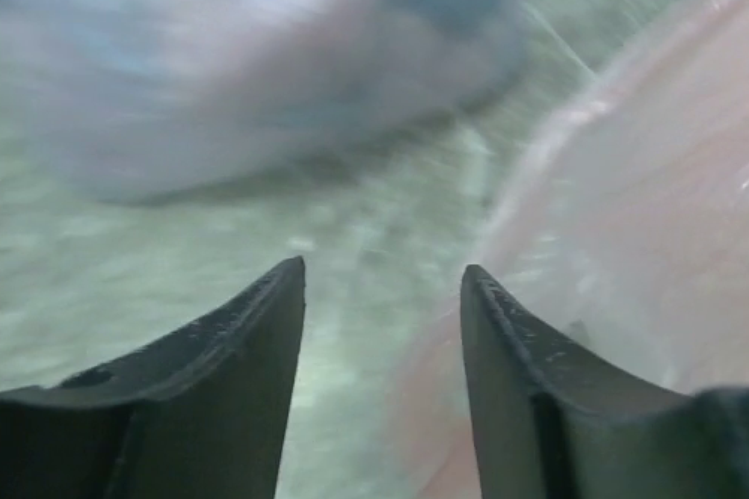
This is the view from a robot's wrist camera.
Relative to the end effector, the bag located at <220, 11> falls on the left.
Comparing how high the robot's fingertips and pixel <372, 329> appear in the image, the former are higher.
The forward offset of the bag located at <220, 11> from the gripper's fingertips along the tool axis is 11.2 cm.
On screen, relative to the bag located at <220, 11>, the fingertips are lower.
